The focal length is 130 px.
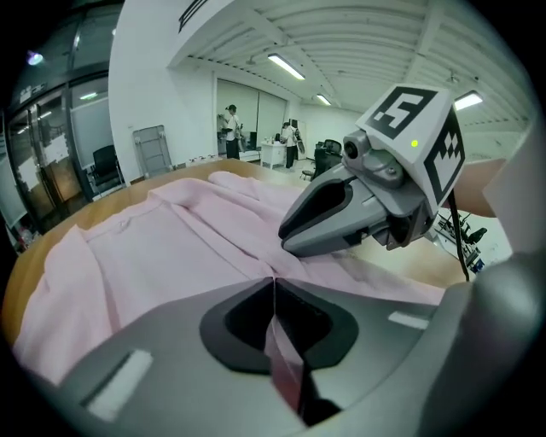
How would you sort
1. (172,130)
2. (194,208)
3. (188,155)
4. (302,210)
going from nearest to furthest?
(302,210), (194,208), (172,130), (188,155)

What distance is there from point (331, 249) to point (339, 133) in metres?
6.377

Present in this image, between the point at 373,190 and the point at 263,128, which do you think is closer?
the point at 373,190

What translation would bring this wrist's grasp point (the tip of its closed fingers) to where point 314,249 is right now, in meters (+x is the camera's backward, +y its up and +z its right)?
(-0.012, 0.020, 0.035)

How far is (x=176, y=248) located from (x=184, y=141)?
11.318 ft

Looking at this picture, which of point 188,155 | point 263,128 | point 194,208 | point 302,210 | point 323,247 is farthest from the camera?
point 263,128

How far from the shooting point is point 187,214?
194mm

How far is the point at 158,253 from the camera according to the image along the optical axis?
0.433ft

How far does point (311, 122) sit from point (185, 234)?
22.298 feet

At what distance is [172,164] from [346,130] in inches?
244.87

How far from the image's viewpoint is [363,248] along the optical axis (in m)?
0.177

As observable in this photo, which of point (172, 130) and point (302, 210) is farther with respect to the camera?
point (172, 130)

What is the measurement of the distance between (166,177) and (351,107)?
6.381 meters

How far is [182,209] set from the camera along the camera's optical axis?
0.666 feet

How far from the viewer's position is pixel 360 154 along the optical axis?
9.6 cm

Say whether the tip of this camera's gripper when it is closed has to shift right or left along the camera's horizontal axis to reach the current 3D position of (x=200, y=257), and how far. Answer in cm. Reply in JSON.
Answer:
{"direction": "left", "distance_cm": 9.4}

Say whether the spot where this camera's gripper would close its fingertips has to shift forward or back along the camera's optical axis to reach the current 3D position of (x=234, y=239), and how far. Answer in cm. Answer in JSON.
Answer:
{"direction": "forward", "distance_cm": 5.4}

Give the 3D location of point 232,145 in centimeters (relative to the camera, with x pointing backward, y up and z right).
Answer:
(-312.9, 189.2, -104.8)

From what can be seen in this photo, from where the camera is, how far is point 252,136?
413.4cm

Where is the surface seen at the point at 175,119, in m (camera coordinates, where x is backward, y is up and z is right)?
(-2.006, 2.086, -2.085)

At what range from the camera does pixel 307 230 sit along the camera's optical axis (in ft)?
0.391

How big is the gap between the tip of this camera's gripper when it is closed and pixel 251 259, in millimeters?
49

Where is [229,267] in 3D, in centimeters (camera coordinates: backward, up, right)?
(-13.5, -5.8, -4.8)

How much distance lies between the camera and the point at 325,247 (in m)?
0.117

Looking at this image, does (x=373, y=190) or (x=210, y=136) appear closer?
(x=373, y=190)

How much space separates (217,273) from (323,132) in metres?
6.581

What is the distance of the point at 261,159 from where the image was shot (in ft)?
13.244
